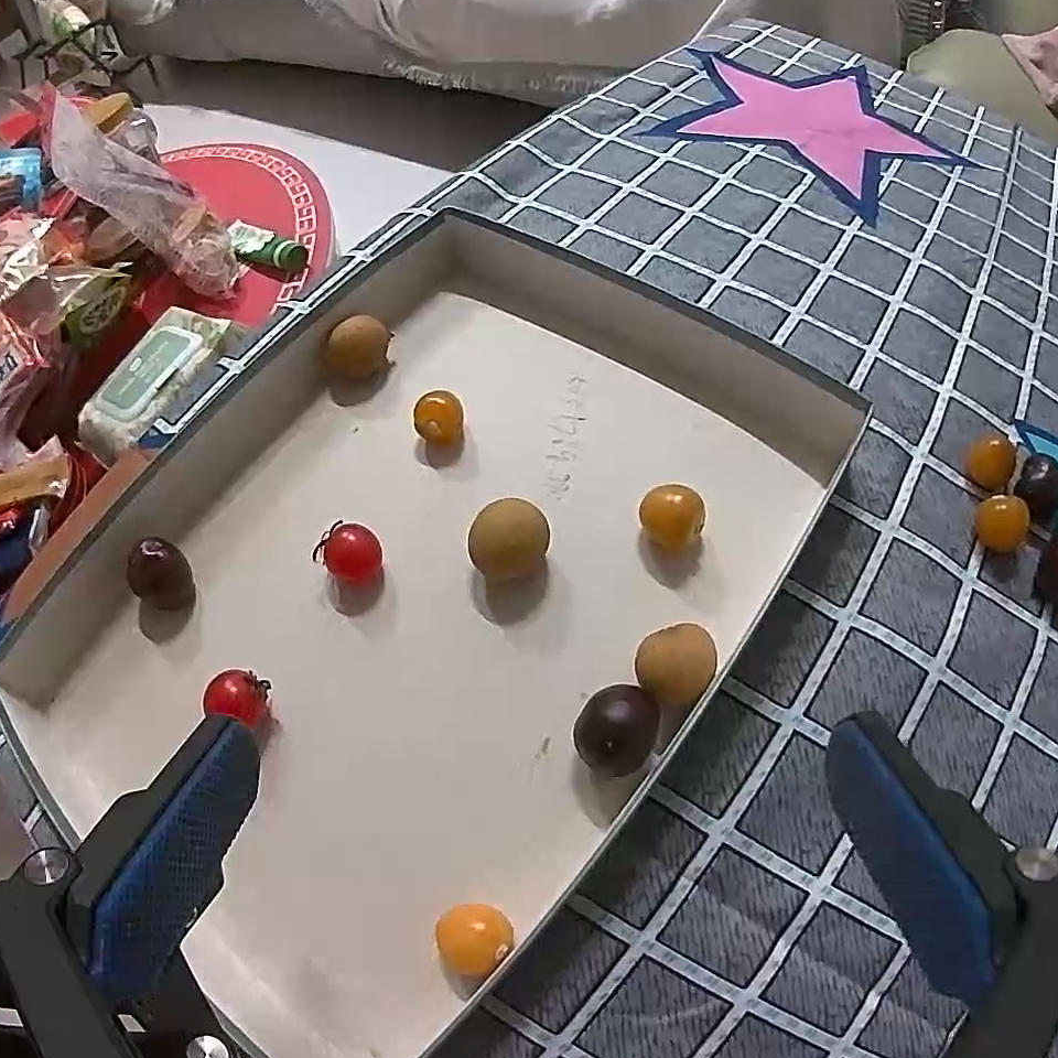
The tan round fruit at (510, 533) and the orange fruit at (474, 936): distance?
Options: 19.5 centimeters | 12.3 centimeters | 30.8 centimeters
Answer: 12.3 centimeters
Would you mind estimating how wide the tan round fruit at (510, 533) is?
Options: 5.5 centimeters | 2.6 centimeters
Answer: 2.6 centimeters
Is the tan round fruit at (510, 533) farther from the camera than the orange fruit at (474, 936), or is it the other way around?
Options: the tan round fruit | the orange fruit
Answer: the tan round fruit
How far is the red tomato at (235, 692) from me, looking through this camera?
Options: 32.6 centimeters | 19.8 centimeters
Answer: 19.8 centimeters
